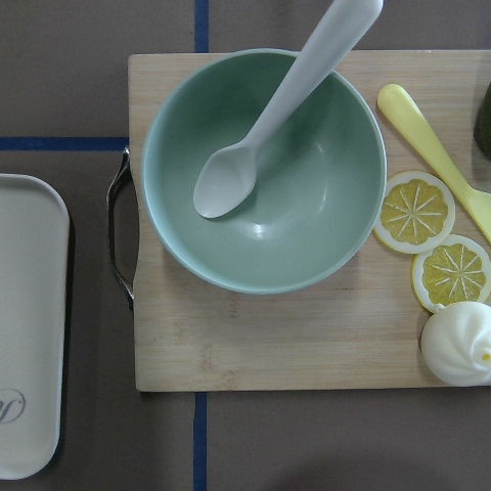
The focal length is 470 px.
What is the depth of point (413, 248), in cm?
33.3
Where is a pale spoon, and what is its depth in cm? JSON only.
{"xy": [289, 91], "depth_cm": 25.9}
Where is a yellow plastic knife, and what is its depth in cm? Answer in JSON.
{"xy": [457, 194], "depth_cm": 33.2}
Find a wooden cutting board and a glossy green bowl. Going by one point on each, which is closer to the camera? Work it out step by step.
Wooden cutting board: at (319, 347), depth ≈ 33.8 cm
Glossy green bowl: at (319, 206), depth ≈ 30.1 cm
Comparison: 30.1 < 33.8
Closer: glossy green bowl
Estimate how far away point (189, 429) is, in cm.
35.4
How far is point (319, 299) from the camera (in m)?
0.336
